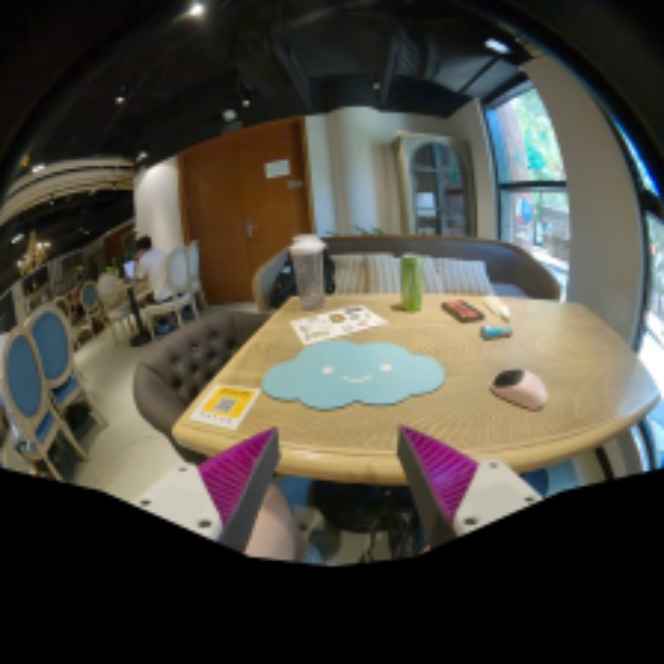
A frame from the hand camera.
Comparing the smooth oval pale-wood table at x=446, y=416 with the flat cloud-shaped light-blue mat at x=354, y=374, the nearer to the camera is the smooth oval pale-wood table.
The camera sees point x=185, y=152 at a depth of 256.1 cm.
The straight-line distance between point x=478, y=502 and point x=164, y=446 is 163.4 cm.
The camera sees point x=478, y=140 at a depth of 181.6 cm.
